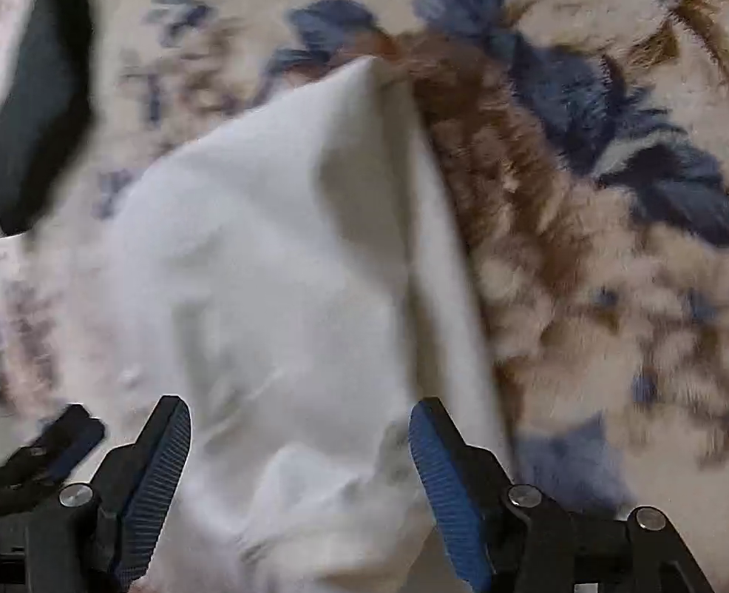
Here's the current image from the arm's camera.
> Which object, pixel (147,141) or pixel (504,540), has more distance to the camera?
Pixel (147,141).
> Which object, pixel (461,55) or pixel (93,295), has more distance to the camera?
Pixel (93,295).
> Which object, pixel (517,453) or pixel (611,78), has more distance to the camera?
Pixel (517,453).
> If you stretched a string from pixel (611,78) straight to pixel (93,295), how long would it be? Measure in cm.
35.0 centimetres.
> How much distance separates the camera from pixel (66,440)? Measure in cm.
17.6 centimetres.
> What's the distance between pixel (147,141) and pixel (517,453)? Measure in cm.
25.7 centimetres.
